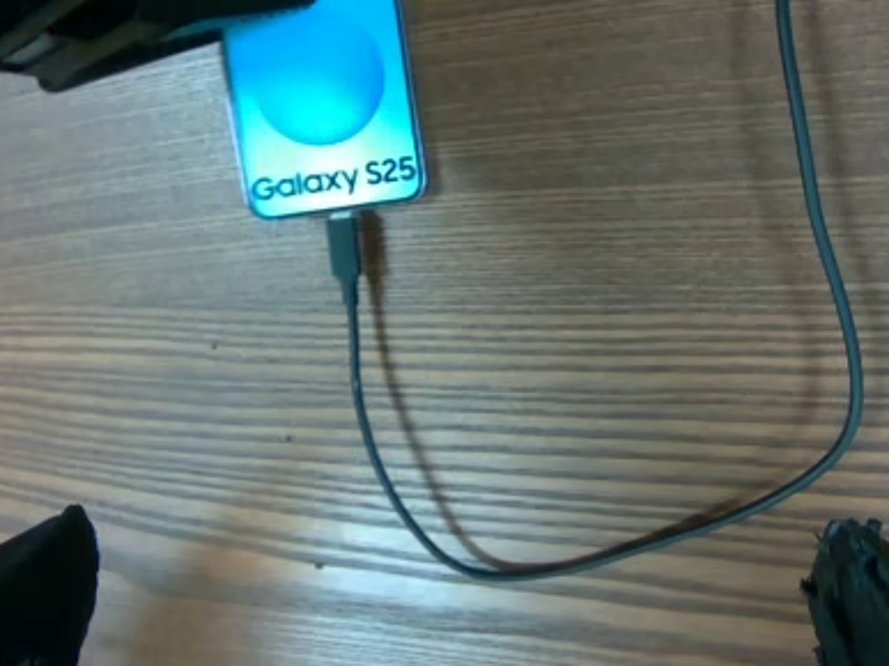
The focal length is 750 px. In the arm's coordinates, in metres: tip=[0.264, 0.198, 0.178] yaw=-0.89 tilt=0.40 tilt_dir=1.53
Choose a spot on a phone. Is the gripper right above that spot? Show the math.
Phone: pixel (331, 157)
Where the gripper would land: (615, 294)
Error right in the image ≈ -0.109 m
Error up in the image ≈ 0.050 m
Image right, in the arm's axes = (cos(yaw), sin(yaw)) = (cos(-0.89), sin(-0.89)) = (0.629, -0.777)
Image up, in the arm's axes = (-sin(yaw), cos(yaw)) = (0.777, 0.629)
Move = error right * image right + error up * image up = -0.109 * (0.629, -0.777) + 0.050 * (0.777, 0.629) = (-0.030, 0.116) m
Goal = tip + move = (0.264, 0.198) + (-0.030, 0.116) = (0.234, 0.314) m
Distance to move = sqrt((-0.030)^2 + 0.116^2) = 0.120 m
Lined up (within 0.02 m)? 0.120 >= 0.02, so no
